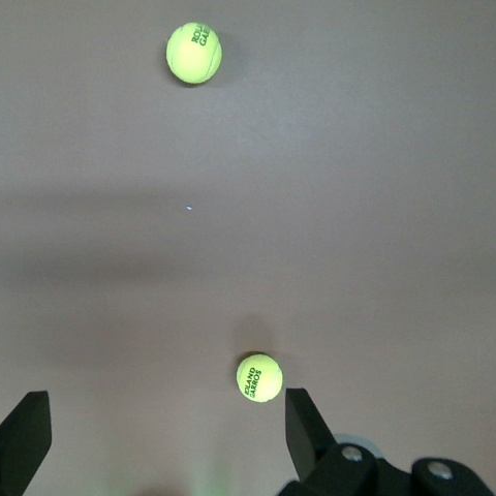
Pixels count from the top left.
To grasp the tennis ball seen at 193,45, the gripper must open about 3 inches.
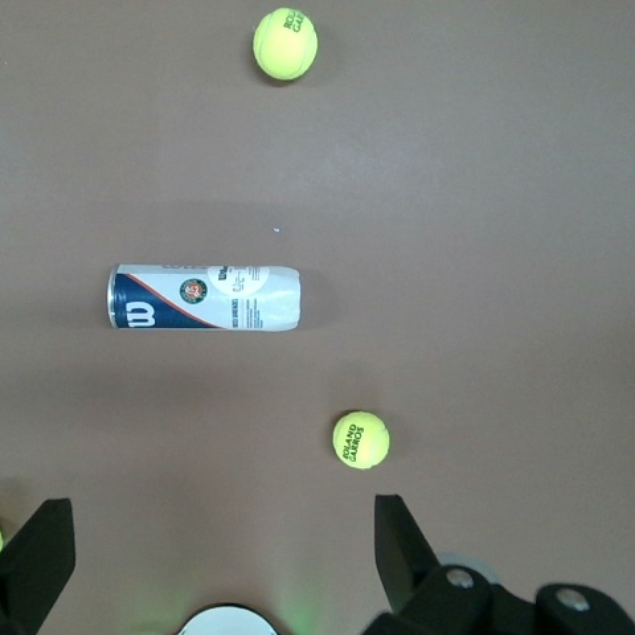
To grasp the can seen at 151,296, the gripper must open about 3 inches.
